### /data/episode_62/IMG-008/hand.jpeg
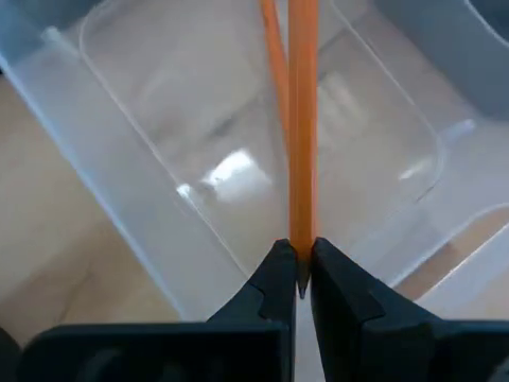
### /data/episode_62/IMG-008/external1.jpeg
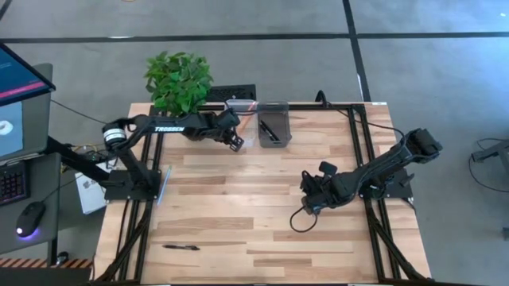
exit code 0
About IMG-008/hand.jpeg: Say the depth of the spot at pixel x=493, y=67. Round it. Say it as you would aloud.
seven inches
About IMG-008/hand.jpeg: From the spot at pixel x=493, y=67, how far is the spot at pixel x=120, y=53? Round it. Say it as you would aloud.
eight inches
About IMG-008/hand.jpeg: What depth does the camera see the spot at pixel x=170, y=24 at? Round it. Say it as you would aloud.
seven inches
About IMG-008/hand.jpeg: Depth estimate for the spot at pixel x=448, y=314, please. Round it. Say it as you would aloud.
six inches
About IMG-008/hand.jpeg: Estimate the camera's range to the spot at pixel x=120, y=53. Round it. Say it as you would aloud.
seven inches
